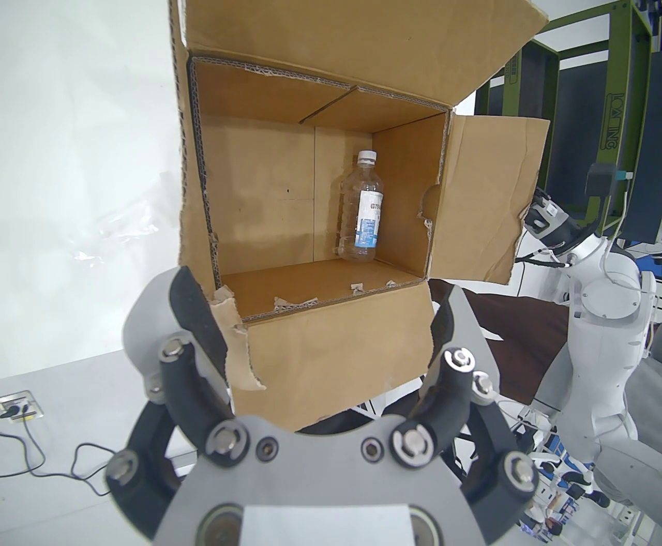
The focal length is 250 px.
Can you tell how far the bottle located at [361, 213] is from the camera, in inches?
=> Close to 15.5 in.
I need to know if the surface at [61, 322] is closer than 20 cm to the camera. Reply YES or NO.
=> NO
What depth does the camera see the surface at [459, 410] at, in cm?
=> It's about 7.1 cm away.
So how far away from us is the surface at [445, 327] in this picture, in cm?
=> It's roughly 10.6 cm from the lens.
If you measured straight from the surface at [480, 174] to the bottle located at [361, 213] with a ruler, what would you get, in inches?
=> Straight line: 6.8 in.
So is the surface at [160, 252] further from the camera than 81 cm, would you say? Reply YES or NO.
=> NO
